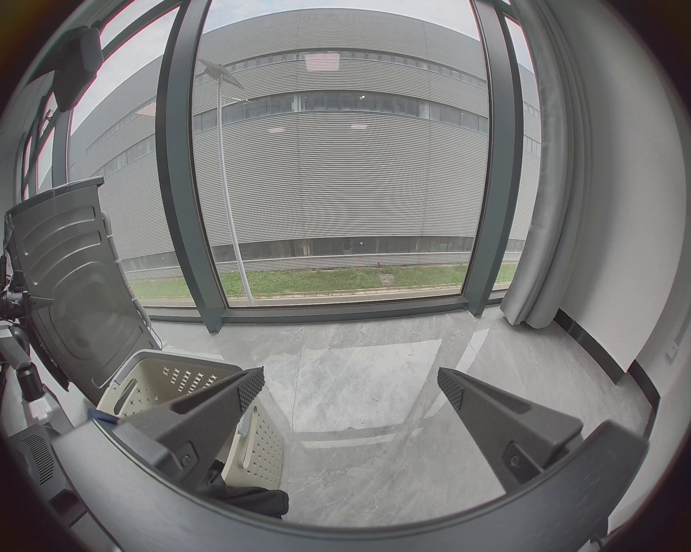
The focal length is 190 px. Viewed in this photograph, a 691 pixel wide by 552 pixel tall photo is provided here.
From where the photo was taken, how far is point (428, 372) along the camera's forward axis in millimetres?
669

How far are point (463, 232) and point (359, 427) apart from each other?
101.2 centimetres

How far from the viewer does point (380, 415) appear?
0.531 metres

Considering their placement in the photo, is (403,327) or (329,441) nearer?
(329,441)

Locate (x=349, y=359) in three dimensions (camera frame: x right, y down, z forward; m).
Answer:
(0.015, 0.356, 0.754)

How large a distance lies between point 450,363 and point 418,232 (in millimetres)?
627

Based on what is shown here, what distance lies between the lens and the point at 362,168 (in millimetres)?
729

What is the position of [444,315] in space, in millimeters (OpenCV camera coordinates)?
(563, 230, 988)

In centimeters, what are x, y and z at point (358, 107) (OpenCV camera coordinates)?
(5.2, -68.9, 60.5)

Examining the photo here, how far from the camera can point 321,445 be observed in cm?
44.2

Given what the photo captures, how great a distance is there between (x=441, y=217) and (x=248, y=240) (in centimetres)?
94.8

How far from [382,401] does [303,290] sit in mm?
645

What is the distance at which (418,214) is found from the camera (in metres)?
0.840

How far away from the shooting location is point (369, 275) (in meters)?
0.967

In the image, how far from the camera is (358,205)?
2.629 feet

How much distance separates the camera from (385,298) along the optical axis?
1044 mm

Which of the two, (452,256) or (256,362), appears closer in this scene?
(256,362)

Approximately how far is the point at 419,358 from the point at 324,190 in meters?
0.831

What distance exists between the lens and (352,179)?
74.7 cm

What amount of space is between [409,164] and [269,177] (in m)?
0.613

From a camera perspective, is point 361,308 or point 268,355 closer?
point 268,355
